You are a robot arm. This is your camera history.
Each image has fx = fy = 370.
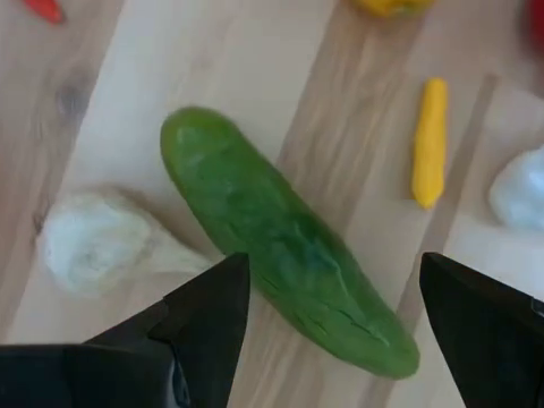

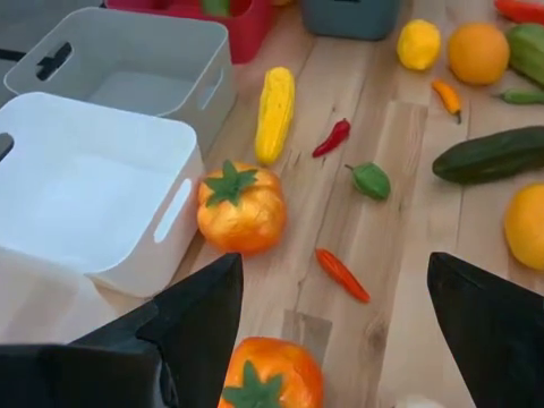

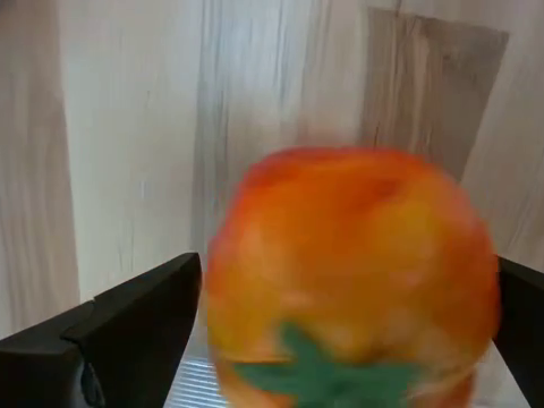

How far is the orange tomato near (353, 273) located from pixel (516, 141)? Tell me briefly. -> roughly 7.7 cm
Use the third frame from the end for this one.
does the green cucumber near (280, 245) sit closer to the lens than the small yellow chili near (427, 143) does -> yes
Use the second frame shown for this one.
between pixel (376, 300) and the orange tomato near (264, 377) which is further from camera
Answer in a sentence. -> Pixel (376, 300) is the farther one.
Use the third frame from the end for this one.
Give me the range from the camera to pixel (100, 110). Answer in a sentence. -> I'd estimate 16.9 cm.
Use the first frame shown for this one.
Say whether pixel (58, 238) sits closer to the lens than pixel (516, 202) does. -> yes
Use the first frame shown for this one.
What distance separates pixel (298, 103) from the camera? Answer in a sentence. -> It's roughly 18.0 cm from the lens.
